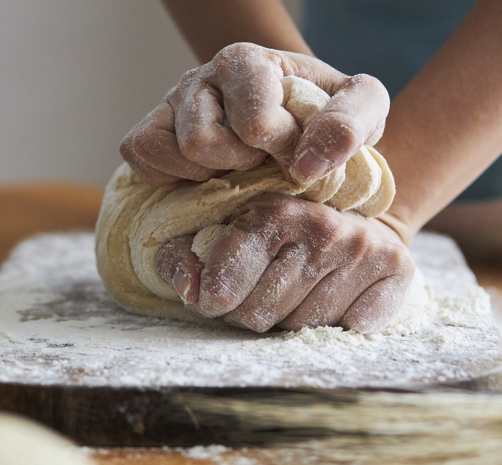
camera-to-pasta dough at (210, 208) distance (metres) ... 0.339
